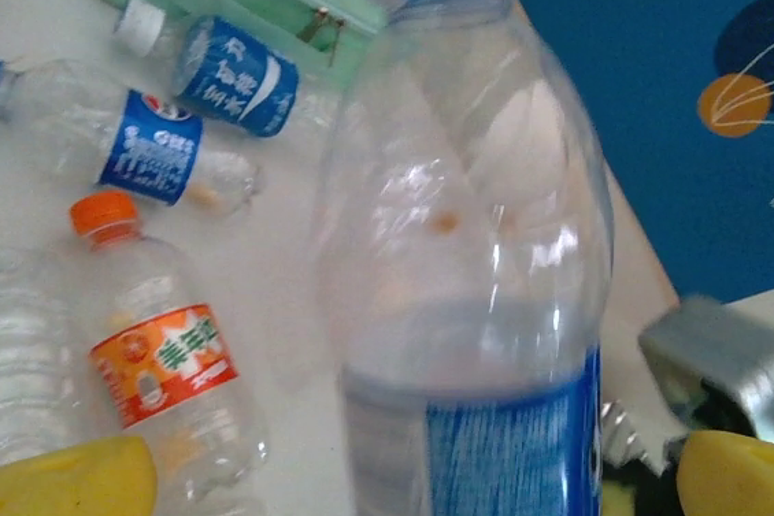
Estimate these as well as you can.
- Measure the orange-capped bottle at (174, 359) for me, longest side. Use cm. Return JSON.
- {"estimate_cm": 15.9}
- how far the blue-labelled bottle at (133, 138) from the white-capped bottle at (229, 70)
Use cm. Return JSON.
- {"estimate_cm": 9.5}
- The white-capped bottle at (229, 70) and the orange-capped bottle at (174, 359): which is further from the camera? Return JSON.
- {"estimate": "white-capped bottle"}
